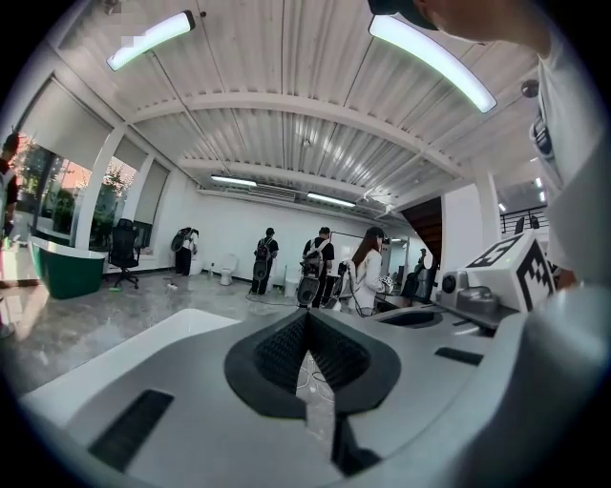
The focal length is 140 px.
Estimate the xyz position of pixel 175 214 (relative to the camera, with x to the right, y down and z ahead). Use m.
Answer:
(-3.627, -0.662, 3.128)

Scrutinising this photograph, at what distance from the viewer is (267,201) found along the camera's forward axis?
3.982 meters

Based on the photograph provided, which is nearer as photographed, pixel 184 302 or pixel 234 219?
pixel 184 302

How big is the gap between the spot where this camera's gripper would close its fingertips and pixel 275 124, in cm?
238.9

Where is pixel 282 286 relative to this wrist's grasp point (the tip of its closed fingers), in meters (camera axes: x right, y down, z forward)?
(-0.757, 1.397, 4.106)

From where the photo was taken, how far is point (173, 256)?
3.227 meters

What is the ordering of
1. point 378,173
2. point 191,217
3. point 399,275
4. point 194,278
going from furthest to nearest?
point 399,275 > point 191,217 > point 194,278 > point 378,173

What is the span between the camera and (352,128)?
5.201 ft

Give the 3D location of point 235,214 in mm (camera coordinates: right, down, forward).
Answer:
(-2208, -743, 4156)

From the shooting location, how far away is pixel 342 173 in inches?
107.84

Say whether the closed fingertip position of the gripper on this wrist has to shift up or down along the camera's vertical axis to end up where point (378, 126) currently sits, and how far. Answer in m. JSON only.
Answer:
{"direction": "up", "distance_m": 1.361}

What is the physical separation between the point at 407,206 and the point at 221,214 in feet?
16.913

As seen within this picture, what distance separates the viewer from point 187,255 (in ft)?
10.724

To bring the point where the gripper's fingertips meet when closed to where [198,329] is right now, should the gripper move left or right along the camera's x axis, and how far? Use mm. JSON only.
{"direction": "left", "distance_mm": 845}

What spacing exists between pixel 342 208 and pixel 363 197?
1.368 meters

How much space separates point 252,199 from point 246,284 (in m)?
2.472

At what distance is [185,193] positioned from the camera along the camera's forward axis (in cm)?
333.8

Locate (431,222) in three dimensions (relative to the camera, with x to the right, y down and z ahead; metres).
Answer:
(2.994, -0.394, 2.830)

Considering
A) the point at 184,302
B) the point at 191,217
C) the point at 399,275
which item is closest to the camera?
the point at 184,302

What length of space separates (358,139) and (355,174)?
0.938 m

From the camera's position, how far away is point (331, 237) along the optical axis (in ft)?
9.427

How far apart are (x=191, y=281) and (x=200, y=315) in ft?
9.432

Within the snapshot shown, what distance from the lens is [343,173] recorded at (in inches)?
107.59

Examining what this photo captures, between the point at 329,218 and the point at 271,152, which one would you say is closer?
the point at 271,152

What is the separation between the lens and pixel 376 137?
5.371ft

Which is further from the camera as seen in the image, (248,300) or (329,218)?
(329,218)

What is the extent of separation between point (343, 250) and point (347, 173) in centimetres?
155.3
